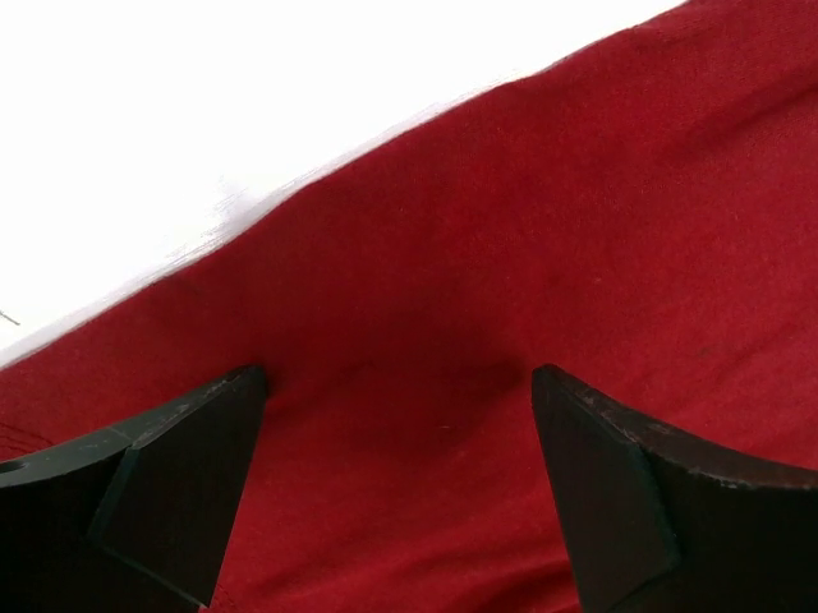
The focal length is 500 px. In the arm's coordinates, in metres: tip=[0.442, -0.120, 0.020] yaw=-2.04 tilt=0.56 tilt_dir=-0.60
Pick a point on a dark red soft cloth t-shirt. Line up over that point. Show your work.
Dark red soft cloth t-shirt: pixel (606, 217)
Where the gripper would land: (393, 368)
Offset right in the image ≈ 0.058 m
Offset up in the image ≈ 0.044 m
Image right, in the arm's axes = (cos(yaw), sin(yaw)) = (cos(-2.04), sin(-2.04)) = (-0.452, -0.892)
Image up, in the arm's axes = (-sin(yaw), cos(yaw)) = (0.892, -0.452)
Move = offset right × image right + offset up × image up = 0.058 × (-0.452, -0.892) + 0.044 × (0.892, -0.452) = (0.013, -0.072) m
Goal = tip + move = (0.442, -0.120) + (0.013, -0.072) = (0.455, -0.192) m
Distance to move = √(0.013² + (-0.072)²) = 0.073 m
Lined up already (within 0.02 m)? 0.073 ≥ 0.02, so no
